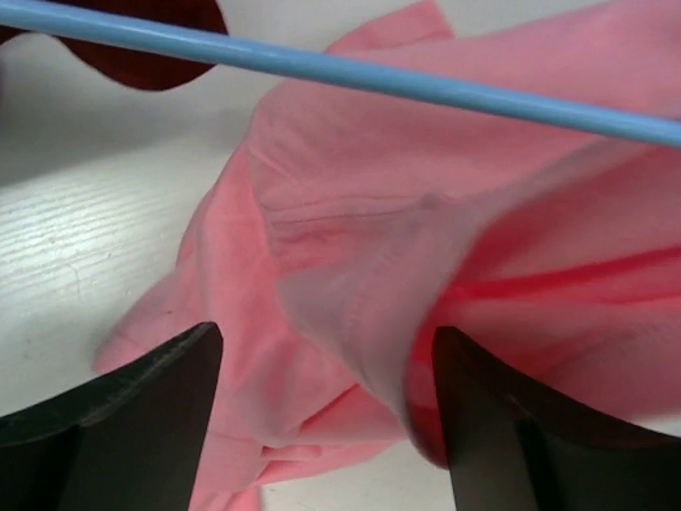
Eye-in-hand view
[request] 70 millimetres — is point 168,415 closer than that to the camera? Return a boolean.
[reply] False
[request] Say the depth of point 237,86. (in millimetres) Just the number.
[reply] 301
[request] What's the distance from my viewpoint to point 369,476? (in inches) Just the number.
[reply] 11.5
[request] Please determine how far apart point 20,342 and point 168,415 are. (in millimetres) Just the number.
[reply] 197
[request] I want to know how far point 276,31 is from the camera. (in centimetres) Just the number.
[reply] 31.1
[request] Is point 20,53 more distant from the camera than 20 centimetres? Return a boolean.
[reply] True
